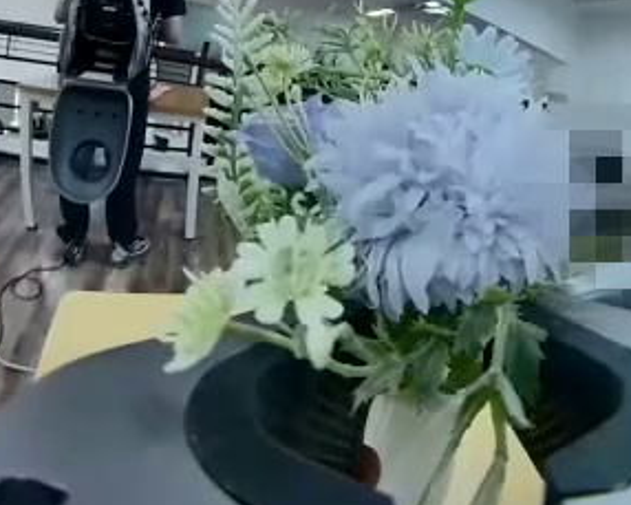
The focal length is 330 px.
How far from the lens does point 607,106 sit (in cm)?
353.8

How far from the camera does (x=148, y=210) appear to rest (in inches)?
94.84

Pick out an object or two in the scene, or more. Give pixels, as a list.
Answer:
- flowers [437, 188]

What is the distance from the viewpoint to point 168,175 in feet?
9.64

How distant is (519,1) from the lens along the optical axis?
3.00 metres

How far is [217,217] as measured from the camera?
2.50 m

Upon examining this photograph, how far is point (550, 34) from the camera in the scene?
340.6cm

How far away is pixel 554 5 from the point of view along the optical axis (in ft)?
10.44

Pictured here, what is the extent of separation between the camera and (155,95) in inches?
73.54
